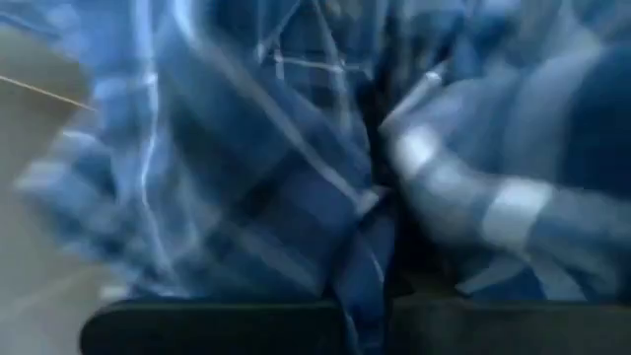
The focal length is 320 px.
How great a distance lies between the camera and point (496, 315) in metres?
0.034

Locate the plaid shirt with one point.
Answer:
[360,286]

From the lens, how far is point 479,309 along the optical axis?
34mm

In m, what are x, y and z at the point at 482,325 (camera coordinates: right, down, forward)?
(0.018, 0.016, 0.034)

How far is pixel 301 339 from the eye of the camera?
0.034 metres

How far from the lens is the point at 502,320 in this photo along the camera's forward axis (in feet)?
0.111

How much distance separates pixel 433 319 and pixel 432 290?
0.054ft

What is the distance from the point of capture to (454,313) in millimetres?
38

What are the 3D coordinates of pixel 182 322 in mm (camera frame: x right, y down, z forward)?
(-14, 15, 34)

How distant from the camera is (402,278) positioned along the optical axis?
0.206ft

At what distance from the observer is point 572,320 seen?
0.034 meters

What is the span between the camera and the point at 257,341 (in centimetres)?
3.4
